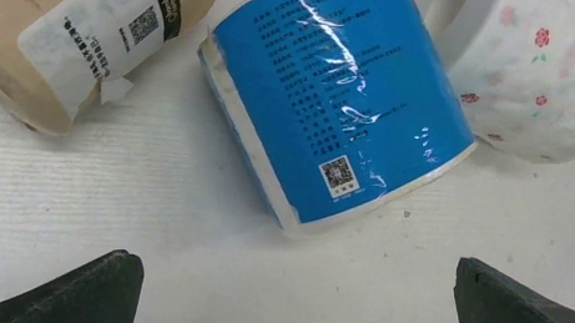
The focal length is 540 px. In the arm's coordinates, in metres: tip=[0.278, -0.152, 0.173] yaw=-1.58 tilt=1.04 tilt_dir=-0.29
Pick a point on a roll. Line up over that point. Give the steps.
Roll: at (326, 74)
Where the gripper would land: (181, 258)
Offset right in the image ≈ 0.038 m
Offset up in the image ≈ 0.078 m
Image right, in the arm's axes = (cos(yaw), sin(yaw)) = (cos(-1.58), sin(-1.58)) = (-0.009, -1.000)
Image up, in the arm's axes = (-sin(yaw), cos(yaw)) = (1.000, -0.009)
Move = offset right * image right + offset up * image up = 0.038 * (-0.009, -1.000) + 0.078 * (1.000, -0.009) = (0.078, -0.039) m
Target = tip + move = (0.278, -0.152) + (0.078, -0.039) = (0.356, -0.191) m
Distance to move = sqrt(0.078^2 + (-0.039)^2) = 0.087 m
Already lined up (within 0.02 m)? 0.087 >= 0.02, so no
